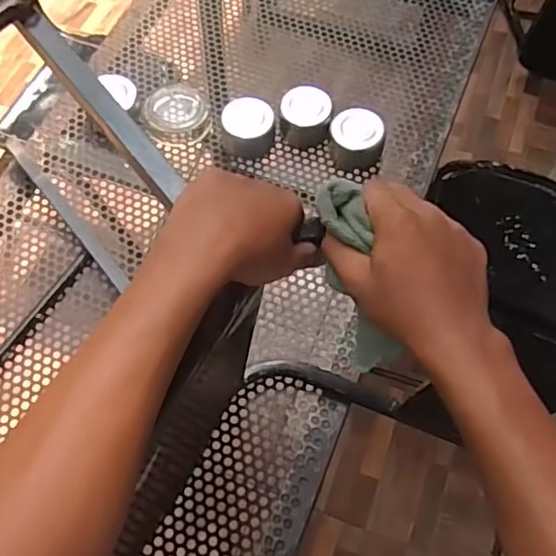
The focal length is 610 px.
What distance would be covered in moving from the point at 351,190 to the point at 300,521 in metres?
0.439

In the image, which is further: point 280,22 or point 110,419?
point 280,22

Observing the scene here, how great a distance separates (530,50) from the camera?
1.883m

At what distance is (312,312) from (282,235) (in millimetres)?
414

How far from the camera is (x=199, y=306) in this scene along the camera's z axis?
0.348 meters

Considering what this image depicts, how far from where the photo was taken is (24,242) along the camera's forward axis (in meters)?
0.857

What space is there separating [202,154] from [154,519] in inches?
21.04

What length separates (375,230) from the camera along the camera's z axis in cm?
39.4

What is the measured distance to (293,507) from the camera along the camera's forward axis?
69.3 cm

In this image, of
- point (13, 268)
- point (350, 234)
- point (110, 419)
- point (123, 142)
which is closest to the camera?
point (110, 419)

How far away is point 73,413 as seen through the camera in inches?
11.78

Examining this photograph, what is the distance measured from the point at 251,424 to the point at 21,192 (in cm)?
48.1

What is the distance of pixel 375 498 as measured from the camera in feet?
4.637

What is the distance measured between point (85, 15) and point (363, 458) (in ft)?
5.789

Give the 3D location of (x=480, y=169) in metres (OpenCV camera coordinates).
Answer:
(0.410, -0.220, 1.245)

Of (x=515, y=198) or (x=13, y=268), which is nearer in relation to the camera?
(x=13, y=268)

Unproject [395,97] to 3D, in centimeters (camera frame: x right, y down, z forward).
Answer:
(35.8, -55.0, 186.2)

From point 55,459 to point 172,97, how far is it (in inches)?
30.13

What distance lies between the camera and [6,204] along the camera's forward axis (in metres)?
0.880

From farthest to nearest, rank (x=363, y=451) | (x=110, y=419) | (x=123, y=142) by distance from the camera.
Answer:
1. (x=363, y=451)
2. (x=123, y=142)
3. (x=110, y=419)

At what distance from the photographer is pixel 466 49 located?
1.025 metres

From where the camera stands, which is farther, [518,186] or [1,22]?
[518,186]

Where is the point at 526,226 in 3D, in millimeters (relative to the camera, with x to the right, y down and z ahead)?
(475, -98, 1177)
